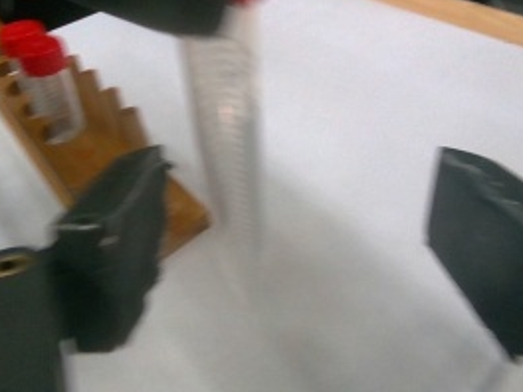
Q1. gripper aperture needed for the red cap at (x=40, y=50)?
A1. 1.9cm

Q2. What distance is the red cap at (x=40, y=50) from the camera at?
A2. 19.2cm

